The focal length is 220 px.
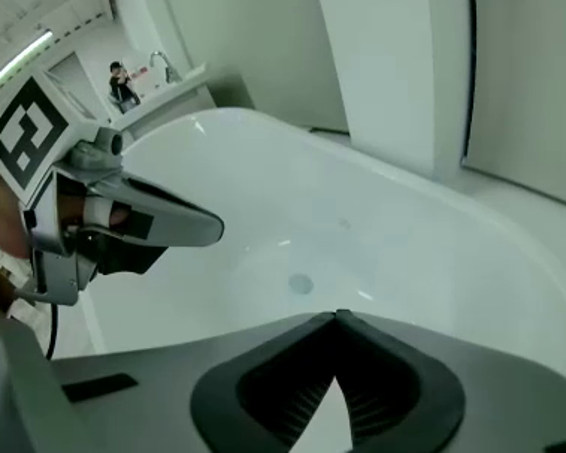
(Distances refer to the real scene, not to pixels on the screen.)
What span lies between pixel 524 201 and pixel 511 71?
26.4 cm

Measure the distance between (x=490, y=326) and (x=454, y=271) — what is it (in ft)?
0.385

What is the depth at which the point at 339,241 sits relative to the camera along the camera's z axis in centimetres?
65.3

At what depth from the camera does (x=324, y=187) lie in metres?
0.557

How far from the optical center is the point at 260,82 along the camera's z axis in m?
0.902

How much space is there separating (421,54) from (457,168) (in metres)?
0.309

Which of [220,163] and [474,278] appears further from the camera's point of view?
[220,163]

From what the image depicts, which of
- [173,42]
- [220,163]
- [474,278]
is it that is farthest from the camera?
[173,42]

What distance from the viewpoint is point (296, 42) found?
580 millimetres

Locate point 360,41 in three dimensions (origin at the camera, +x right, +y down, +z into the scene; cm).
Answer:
(11.1, -30.0, 27.8)

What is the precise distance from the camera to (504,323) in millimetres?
234

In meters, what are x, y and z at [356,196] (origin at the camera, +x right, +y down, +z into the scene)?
(0.159, -0.064, 0.471)

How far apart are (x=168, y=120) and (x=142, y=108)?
5.53 inches

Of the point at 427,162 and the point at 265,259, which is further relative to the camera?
the point at 265,259

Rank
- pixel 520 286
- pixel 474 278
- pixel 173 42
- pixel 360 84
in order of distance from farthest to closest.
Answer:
1. pixel 173 42
2. pixel 360 84
3. pixel 474 278
4. pixel 520 286

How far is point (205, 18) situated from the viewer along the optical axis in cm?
88.7

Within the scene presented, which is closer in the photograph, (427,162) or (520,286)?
(520,286)

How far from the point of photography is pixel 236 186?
843mm

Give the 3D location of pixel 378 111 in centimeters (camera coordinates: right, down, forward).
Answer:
(16.8, -21.0, 35.1)

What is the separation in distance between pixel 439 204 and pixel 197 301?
882 millimetres

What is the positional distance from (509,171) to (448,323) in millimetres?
360

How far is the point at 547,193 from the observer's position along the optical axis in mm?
257

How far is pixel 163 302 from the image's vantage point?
0.845 metres
